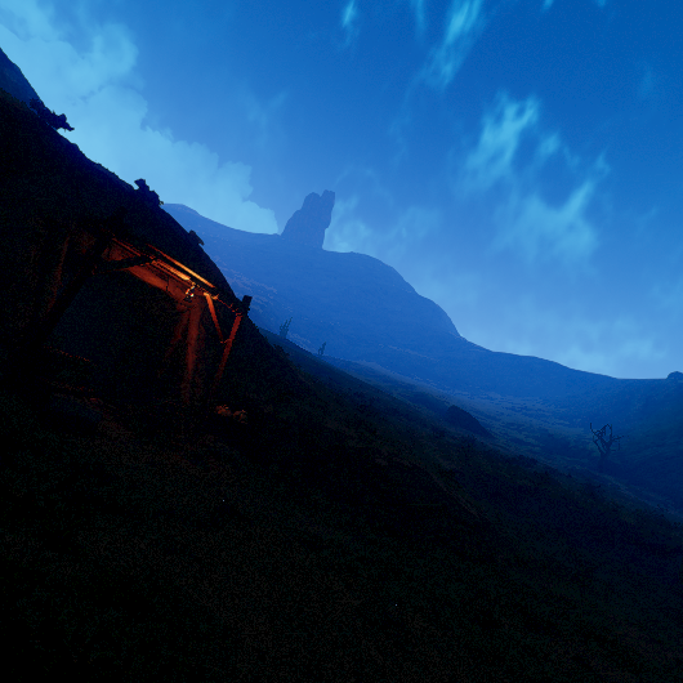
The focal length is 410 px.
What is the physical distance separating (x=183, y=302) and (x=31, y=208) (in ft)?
16.4

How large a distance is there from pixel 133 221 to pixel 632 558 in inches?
1033

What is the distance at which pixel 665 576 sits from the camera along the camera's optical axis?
19.2m

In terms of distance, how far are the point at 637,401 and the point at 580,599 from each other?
85.0 metres

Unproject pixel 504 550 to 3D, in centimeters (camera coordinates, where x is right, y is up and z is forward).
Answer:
(495, -645, 1270)

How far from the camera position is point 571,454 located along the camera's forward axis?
199ft

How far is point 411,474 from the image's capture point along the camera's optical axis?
13.2 meters

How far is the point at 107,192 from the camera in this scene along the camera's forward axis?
14305mm

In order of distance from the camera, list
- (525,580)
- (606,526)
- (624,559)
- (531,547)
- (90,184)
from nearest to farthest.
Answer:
(525,580) → (90,184) → (531,547) → (624,559) → (606,526)

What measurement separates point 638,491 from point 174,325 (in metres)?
51.3

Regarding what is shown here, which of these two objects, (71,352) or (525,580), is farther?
(71,352)

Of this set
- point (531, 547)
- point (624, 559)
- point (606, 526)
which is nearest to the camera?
point (531, 547)

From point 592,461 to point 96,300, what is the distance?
6194 centimetres

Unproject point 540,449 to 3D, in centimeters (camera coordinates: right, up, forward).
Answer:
(2890, -1592, 6183)

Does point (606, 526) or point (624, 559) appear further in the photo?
point (606, 526)

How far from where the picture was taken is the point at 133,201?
49.8 ft

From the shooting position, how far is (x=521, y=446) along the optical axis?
2416 inches

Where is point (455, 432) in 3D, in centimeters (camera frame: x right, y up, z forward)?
(1141, -933, 4243)

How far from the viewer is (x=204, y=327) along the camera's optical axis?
1484 centimetres

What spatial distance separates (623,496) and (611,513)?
18.4 metres

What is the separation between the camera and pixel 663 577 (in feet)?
62.7

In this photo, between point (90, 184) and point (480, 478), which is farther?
point (480, 478)

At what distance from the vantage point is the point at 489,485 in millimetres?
21508
